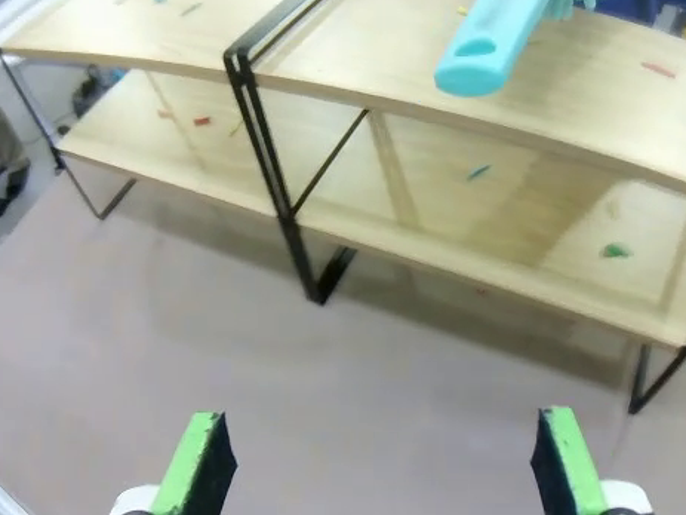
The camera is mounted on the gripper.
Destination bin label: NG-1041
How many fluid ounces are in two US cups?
16 fluid ounces
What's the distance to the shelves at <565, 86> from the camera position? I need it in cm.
I'd estimate 34.8cm.
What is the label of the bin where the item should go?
The item should go to the bin labelled NG-1041.
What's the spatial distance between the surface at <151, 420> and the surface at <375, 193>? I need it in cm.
My estimate is 38.3cm.
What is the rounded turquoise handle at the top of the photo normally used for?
Holding the item by hand
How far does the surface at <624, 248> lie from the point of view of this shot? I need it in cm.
Its depth is about 46.7cm.
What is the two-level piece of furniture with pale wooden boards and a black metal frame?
A shelf unit
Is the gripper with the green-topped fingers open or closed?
The gripper is open.
